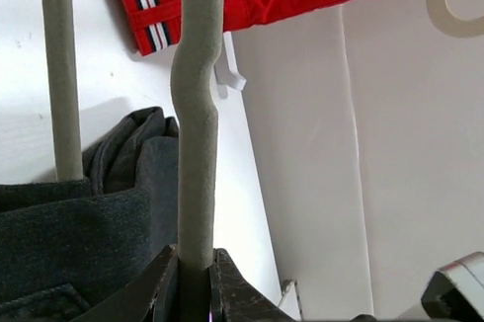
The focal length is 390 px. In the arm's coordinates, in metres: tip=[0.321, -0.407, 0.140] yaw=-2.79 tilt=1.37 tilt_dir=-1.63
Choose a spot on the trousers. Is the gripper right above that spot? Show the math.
Trousers: at (0, 244)
Where the gripper would land: (88, 260)
Offset right in the picture ~ -0.035 m
Offset up in the picture ~ 0.004 m
Picture right, in the arm's axes = (cos(yaw), sin(yaw)) = (cos(-2.79), sin(-2.79)) = (-0.939, -0.344)
Picture up, in the arm's axes = (-sin(yaw), cos(yaw)) = (0.344, -0.939)
Move = offset right * picture right + offset up * picture up = -0.035 * (-0.939, -0.344) + 0.004 * (0.344, -0.939) = (0.034, 0.008) m
New position = tip + move = (0.321, -0.407) + (0.034, 0.008) = (0.355, -0.399) m
Distance to move = sqrt(0.034**2 + 0.008**2) = 0.035 m
Lined up (within 0.02 m)? 0.035 >= 0.02, so no
